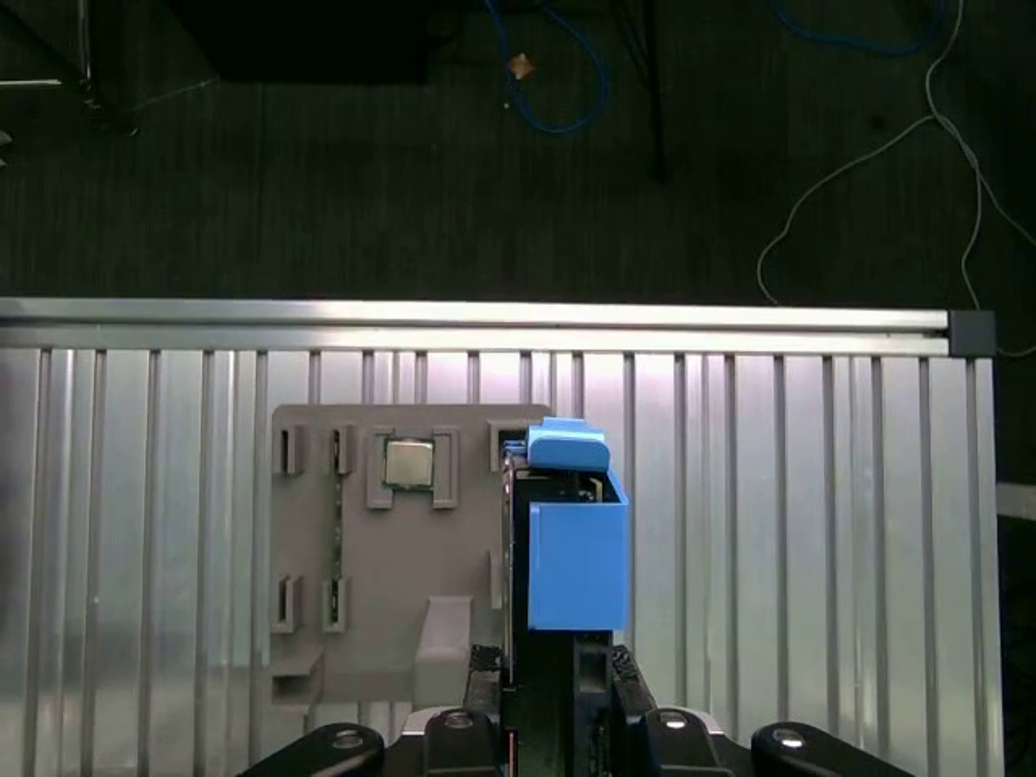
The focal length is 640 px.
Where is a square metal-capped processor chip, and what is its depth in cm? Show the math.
Location: (408, 457)
Edge pixels: (384, 463), (433, 463)
Size in pixels = 433 - 384 = 49 px
Actual size ≈ 3.5 cm
Distance from the camera = focal length · actual size / size in pixels = 640 · 3.5 / 49 = 45.7 cm
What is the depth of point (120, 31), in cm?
129.6
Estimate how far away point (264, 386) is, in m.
0.478
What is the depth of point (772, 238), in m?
1.353
